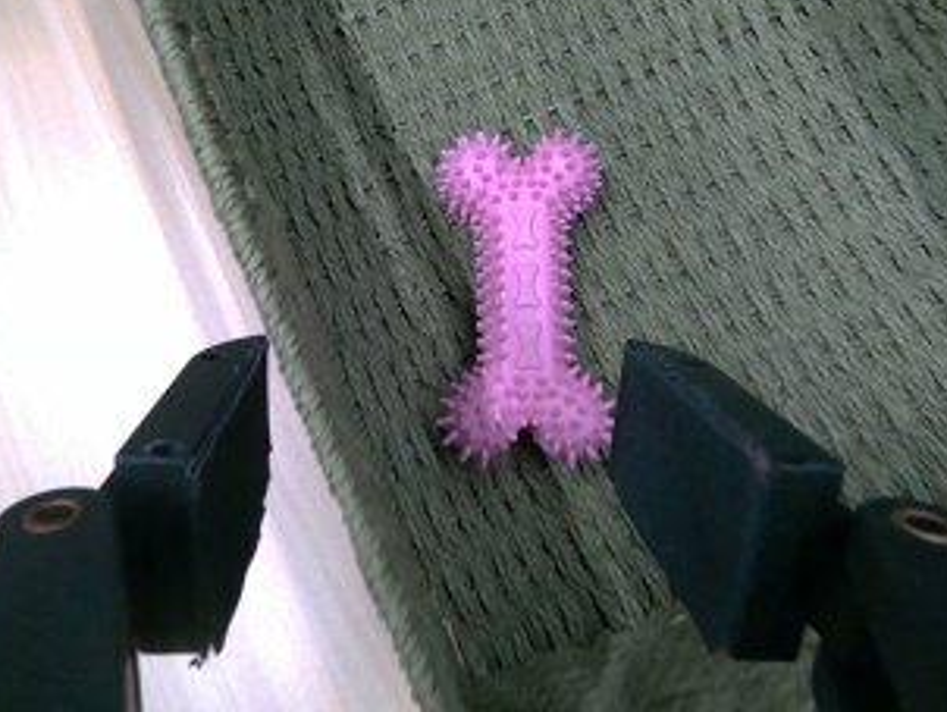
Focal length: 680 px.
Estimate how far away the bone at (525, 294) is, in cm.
23.4
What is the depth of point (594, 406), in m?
0.22
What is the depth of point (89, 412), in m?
0.27
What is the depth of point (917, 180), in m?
0.25
